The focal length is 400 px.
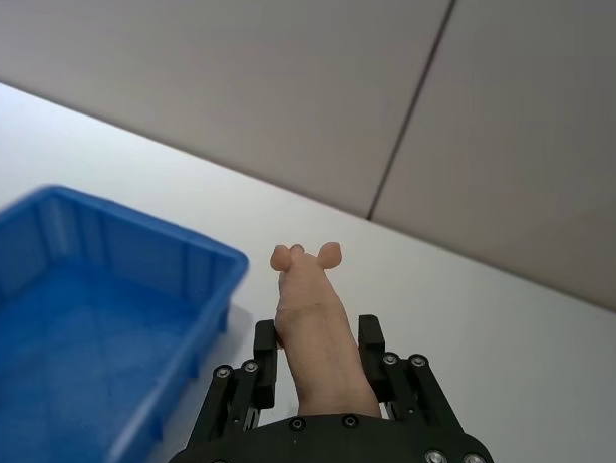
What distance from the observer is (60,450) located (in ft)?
0.79

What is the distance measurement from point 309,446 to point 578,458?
334 millimetres

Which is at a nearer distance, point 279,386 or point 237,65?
point 279,386

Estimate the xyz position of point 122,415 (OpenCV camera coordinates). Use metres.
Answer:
(-0.126, 0.125, 0.264)

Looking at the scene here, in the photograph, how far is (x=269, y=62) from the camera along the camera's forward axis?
45.5cm

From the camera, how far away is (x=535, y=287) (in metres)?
0.48

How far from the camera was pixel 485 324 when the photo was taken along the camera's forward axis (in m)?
0.42

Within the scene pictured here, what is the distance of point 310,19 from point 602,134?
0.32m

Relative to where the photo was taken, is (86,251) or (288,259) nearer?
(288,259)

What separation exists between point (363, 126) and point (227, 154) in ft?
0.64

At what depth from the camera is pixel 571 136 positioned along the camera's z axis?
39.7 centimetres

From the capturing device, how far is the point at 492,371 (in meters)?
0.37

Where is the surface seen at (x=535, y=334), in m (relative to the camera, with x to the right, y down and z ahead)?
(0.243, 0.111, 0.421)

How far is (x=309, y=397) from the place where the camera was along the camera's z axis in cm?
14.2

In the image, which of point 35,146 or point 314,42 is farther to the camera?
point 35,146

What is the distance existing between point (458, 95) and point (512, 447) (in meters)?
0.33

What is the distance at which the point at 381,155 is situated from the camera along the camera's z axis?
473mm
